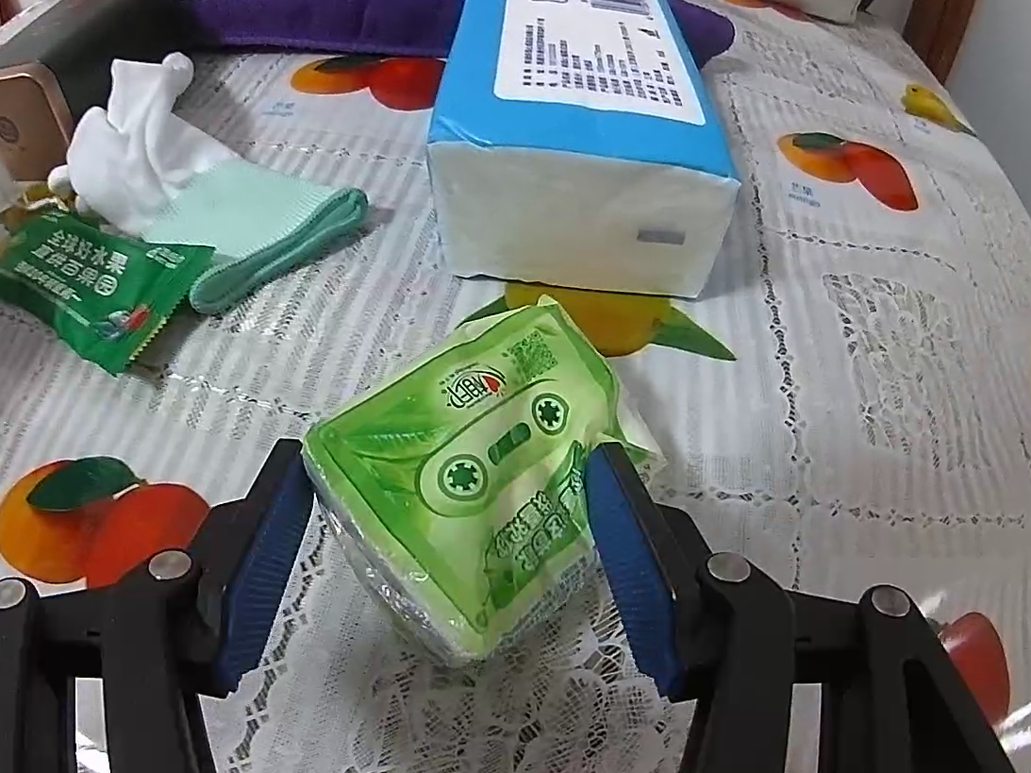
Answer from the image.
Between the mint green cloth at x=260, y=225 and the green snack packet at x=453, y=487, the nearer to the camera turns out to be the green snack packet.
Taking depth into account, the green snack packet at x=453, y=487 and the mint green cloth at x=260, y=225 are thirteen centimetres apart.
